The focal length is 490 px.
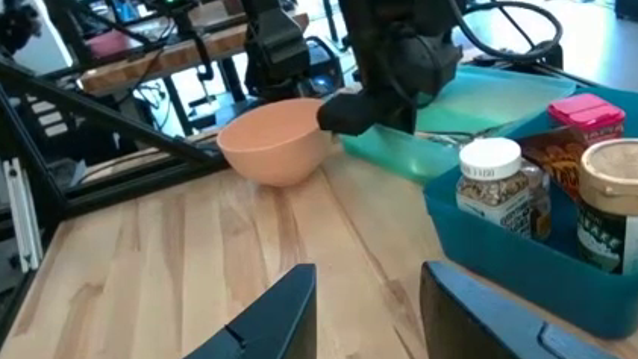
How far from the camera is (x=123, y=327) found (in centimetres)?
46.7

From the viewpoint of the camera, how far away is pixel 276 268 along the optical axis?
49.0 cm

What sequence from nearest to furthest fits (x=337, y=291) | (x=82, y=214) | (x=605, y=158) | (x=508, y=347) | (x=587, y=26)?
(x=508, y=347) < (x=605, y=158) < (x=337, y=291) < (x=82, y=214) < (x=587, y=26)

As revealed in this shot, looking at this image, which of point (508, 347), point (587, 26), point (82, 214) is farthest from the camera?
point (587, 26)

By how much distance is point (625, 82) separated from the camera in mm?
2587

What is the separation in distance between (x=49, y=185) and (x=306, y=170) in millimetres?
364

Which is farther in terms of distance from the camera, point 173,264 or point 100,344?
point 173,264

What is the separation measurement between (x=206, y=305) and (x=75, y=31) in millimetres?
1639

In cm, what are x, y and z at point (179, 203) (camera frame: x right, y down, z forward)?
(-18.7, 3.3, 67.0)

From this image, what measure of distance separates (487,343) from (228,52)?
1807 millimetres

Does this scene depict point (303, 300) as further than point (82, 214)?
No

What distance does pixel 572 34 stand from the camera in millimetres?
3436

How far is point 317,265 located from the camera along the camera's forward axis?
0.479m

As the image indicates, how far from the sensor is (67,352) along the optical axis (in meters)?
0.456

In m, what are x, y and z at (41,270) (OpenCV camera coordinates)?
(-0.338, 0.111, 0.603)

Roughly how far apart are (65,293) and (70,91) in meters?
0.265

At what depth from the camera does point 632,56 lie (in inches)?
112.36

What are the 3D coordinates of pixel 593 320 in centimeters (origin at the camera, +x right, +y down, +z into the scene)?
(18.6, 9.6, 32.3)

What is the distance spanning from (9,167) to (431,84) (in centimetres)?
54.7

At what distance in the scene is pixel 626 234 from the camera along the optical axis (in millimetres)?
304

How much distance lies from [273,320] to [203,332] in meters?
0.389

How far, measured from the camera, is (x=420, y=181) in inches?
22.08
